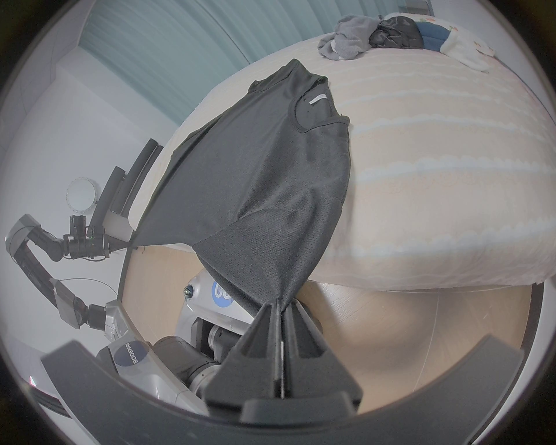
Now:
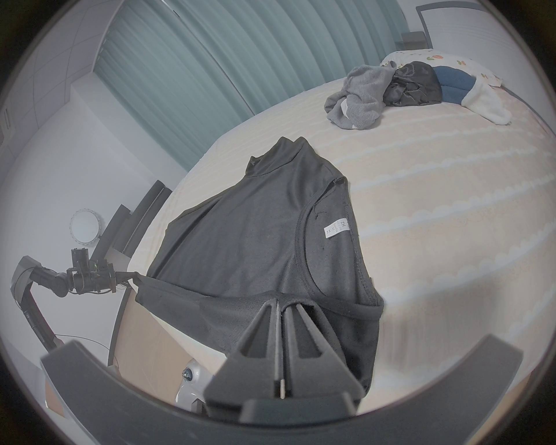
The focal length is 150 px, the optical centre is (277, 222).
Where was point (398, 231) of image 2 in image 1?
[364, 99]
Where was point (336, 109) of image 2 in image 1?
[327, 46]
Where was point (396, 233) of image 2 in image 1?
[364, 100]
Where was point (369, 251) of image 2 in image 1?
[343, 109]
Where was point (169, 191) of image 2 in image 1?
[162, 147]
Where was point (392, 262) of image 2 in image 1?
[360, 112]
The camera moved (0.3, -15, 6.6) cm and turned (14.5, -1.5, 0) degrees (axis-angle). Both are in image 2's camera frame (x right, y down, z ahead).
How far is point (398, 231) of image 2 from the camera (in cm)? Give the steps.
Same point in image 1: (364, 99)
Lens distortion: too large to triangulate
Depth ≈ 14.0 cm
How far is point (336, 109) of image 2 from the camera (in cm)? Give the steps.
Same point in image 1: (327, 46)
Lens distortion: too large to triangulate
Depth ≈ 31.5 cm
